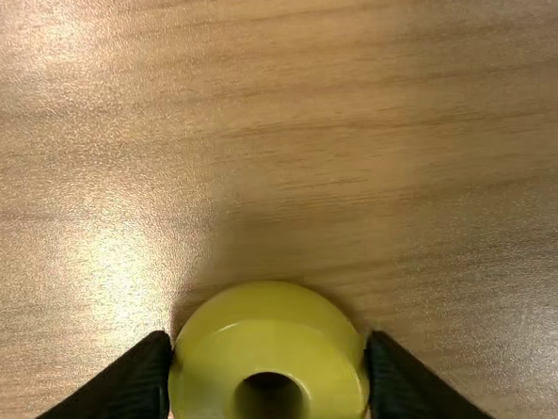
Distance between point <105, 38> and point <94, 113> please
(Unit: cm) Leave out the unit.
1.8
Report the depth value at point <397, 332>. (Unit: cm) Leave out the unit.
10.2
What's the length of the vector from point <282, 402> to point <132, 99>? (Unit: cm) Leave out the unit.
8.6
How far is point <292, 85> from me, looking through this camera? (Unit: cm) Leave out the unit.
9.0
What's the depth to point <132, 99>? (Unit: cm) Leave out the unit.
9.1
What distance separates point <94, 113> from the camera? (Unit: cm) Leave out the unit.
9.1
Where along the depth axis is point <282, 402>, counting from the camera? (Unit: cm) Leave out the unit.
9.3
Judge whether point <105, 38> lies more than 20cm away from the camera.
no
